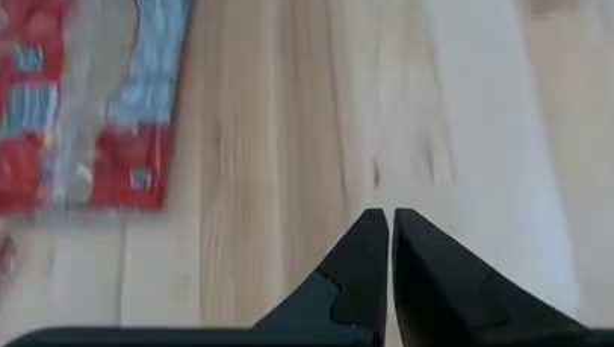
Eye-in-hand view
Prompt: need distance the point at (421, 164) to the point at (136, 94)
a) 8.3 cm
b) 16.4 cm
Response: b)

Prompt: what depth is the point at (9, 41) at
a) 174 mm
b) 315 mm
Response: b)

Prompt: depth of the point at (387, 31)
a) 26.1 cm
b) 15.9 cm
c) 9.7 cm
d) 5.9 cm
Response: a)

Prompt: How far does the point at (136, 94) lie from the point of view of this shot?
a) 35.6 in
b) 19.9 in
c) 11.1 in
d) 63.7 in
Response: c)

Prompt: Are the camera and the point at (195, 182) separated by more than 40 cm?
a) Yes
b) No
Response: b)

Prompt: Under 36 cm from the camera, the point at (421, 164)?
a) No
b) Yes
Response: b)

